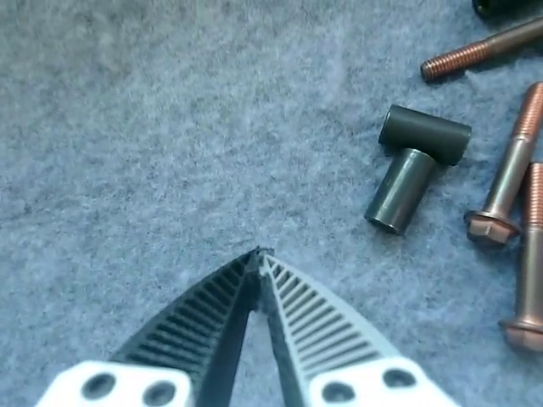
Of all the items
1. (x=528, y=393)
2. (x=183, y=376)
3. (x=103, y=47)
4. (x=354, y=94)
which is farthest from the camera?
(x=103, y=47)

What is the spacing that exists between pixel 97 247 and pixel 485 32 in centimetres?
21.6

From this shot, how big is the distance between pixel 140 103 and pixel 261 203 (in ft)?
0.291

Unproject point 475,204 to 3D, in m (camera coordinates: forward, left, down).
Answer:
(0.165, -0.088, 0.001)

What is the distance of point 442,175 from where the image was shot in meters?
0.171

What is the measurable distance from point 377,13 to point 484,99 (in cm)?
6.7

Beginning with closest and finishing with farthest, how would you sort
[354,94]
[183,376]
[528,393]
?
[183,376]
[528,393]
[354,94]

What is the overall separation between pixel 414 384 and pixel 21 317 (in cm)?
20.0

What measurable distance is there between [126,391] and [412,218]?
13.6cm

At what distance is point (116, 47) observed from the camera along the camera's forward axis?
0.218 metres

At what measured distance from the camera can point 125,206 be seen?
19.8 cm

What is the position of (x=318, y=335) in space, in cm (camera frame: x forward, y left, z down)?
(9.2, -1.1, 3.2)

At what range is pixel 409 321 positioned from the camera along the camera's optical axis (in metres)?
0.161

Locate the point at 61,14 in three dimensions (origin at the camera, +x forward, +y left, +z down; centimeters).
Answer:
(23.2, 12.7, -11.4)

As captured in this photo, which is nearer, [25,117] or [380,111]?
[380,111]

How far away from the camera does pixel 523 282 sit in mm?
149

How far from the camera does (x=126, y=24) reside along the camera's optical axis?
0.220m

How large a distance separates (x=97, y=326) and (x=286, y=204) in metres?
0.110

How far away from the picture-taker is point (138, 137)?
20.4cm

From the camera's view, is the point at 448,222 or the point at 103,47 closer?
the point at 448,222

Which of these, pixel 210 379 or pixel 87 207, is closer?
pixel 210 379

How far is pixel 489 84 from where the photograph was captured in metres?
0.174

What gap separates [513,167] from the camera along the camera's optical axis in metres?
0.158
